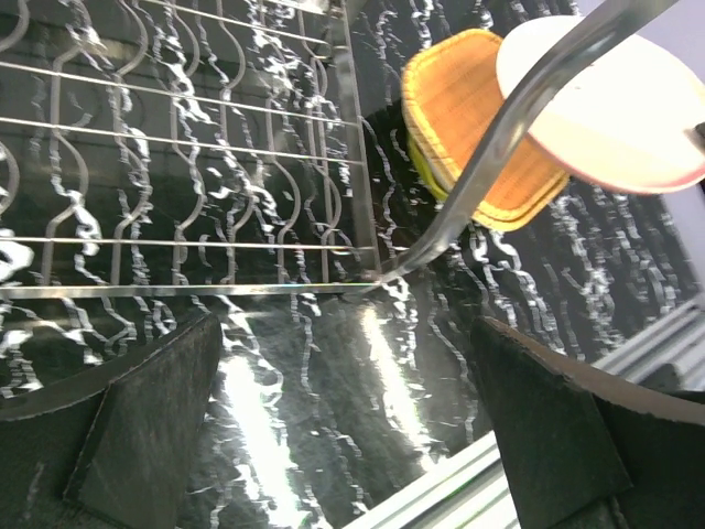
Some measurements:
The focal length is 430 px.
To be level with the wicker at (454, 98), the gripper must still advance 360mm.
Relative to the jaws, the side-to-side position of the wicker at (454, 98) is 108mm right.
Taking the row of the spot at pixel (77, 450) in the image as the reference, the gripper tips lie above it.
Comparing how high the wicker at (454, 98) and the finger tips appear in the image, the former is higher.
